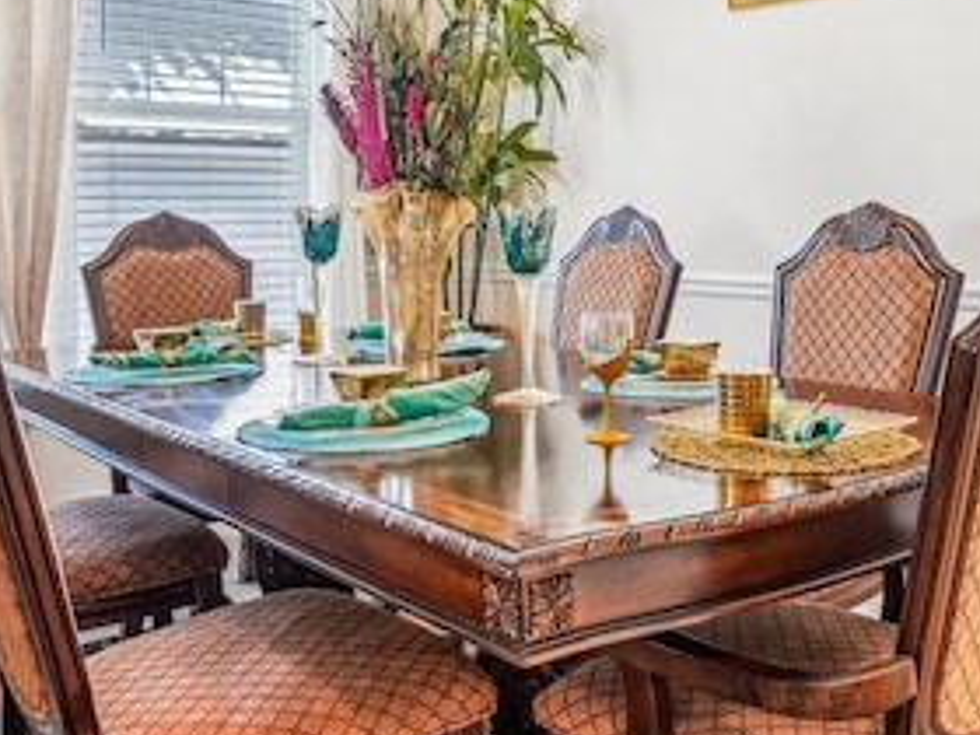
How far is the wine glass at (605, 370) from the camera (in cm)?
154.2
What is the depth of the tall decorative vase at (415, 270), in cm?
200.6
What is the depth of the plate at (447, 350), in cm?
248.2
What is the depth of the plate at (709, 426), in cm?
166.3
